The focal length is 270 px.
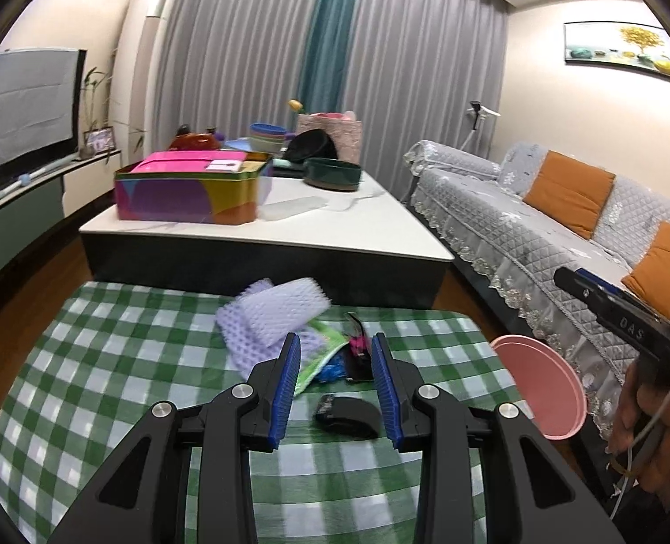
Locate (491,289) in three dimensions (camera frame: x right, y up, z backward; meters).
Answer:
(0.612, -0.069, -0.937)

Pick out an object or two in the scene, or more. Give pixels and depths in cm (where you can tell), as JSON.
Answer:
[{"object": "grey sofa", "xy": [535, 219]}, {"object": "dark green bowl", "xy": [332, 174], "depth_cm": 59.3}, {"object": "colourful tin box", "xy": [186, 192], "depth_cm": 32.4}, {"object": "lilac foam net", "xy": [268, 309]}, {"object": "green checked tablecloth", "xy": [116, 382], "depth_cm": 21.2}, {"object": "dark pink-printed wrapper", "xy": [359, 342], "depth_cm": 29.5}]

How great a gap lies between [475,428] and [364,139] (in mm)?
2252

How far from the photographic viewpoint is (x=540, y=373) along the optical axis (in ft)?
1.419

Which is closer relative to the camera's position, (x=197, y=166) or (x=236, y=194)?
(x=236, y=194)

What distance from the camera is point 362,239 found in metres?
0.386

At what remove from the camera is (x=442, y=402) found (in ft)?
0.235

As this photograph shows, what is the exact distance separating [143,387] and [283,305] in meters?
0.189

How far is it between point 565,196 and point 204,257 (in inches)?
62.61

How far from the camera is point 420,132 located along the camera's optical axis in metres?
1.997

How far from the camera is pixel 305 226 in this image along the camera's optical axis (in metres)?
0.396

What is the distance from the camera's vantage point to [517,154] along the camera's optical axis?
1510 millimetres

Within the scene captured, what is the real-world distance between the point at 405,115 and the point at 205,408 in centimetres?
235.0

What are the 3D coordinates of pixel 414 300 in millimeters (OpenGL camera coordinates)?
(125, -44, -414)

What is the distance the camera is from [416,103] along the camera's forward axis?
6.107ft

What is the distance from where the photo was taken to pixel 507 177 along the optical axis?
1.588m

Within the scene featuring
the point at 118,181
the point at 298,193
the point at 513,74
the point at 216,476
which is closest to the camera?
the point at 216,476
